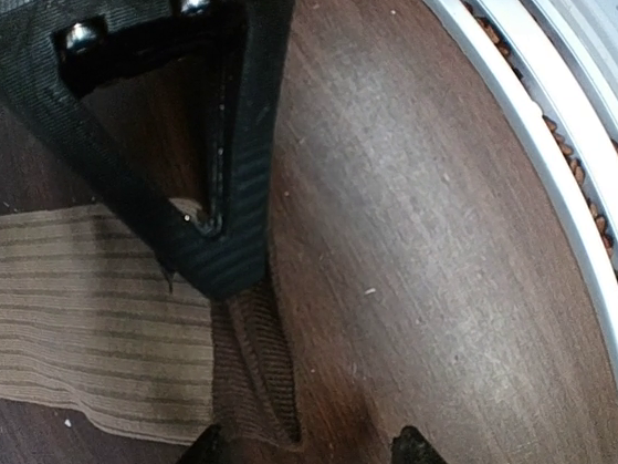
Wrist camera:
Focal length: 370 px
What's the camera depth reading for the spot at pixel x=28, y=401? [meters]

0.11 meters

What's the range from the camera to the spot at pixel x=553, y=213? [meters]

0.11 meters

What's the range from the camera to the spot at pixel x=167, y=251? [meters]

0.07 meters

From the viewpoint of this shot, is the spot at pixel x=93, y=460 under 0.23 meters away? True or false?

True

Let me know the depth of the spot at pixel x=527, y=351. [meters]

0.11 meters

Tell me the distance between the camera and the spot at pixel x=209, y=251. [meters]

0.08 meters

